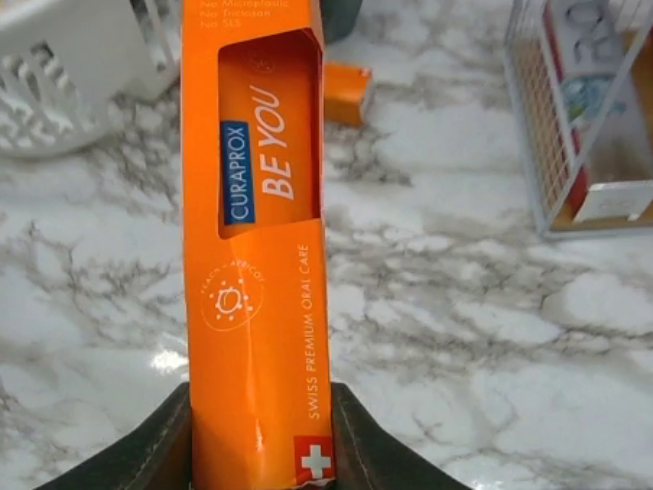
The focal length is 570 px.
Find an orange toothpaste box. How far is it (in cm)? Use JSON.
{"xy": [250, 26], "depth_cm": 14.9}
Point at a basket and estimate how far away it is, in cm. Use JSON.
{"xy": [22, 81], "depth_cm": 44.4}
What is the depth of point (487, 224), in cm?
44.6
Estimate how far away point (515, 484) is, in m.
0.372
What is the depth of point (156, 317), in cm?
45.9
